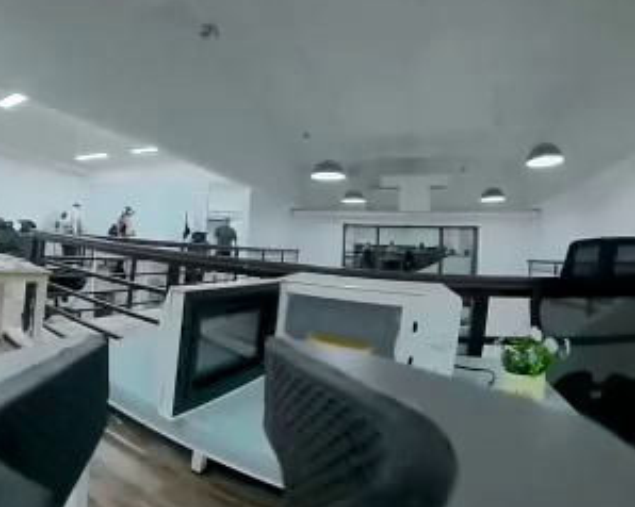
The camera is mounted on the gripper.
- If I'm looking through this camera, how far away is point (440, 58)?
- roughly 3.82 m
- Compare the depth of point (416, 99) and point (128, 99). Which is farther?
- point (416, 99)
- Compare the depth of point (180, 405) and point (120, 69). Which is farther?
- point (120, 69)
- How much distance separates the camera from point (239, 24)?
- roughly 2.96 m
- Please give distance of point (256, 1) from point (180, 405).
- roughly 3.52 m
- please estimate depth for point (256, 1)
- roughly 2.64 m
